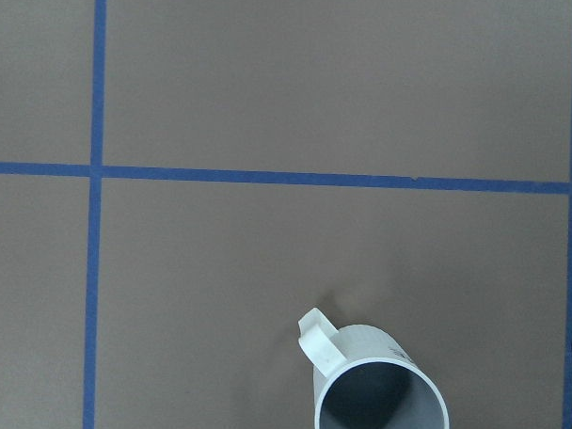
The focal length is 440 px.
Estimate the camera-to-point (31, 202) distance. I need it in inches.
14.7 inches
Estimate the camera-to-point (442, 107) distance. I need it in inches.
14.4 inches
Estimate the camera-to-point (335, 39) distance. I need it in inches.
14.5 inches
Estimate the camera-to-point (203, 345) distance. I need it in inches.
14.6 inches
